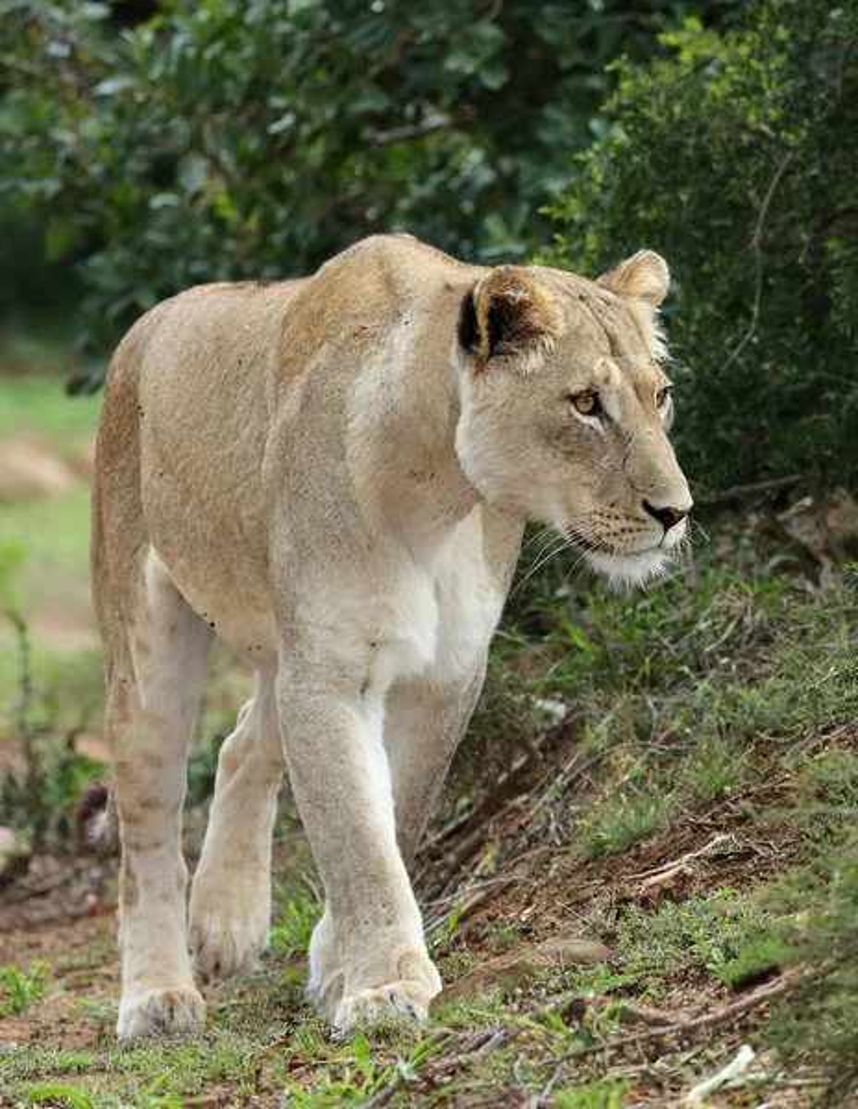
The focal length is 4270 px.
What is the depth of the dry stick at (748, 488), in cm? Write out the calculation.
Edges: (696, 501), (801, 480)
Physical size ≈ 31.7 cm
Size in the image = √((801 − 696)² + (501 − 480)²) = 107 px
Depth = focal length × physical size ÷ size in the image = 4270 × 31.7 ÷ 107 = 1265.0 cm
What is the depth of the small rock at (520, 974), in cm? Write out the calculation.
Edges: (435, 999), (606, 946)
Physical size ≈ 35.9 cm
Size in the image = √((606 − 435)² + (999 − 946)²) = 179 px
Depth = focal length × physical size ÷ size in the image = 4270 × 35.9 ÷ 179 = 856.4 cm
